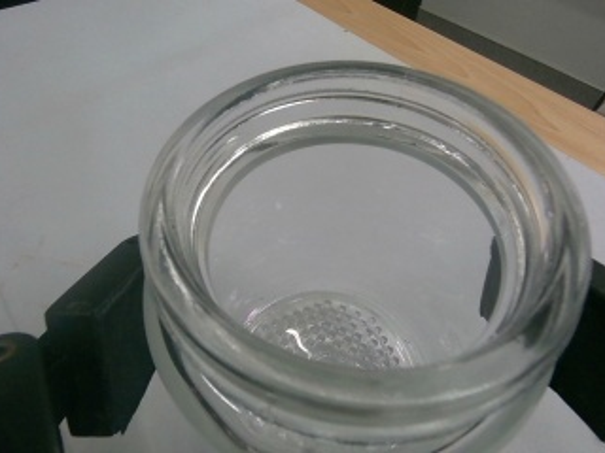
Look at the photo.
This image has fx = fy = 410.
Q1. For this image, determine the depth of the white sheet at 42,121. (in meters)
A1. Around 0.255 m

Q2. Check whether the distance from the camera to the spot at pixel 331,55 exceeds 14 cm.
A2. Yes

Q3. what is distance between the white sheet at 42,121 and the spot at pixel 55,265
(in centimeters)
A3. Around 11.5 cm

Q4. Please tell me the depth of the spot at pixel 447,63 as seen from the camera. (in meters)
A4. Around 0.360 m

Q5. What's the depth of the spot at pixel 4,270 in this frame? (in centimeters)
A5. Around 18.9 cm

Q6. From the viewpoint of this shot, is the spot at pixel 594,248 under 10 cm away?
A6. No

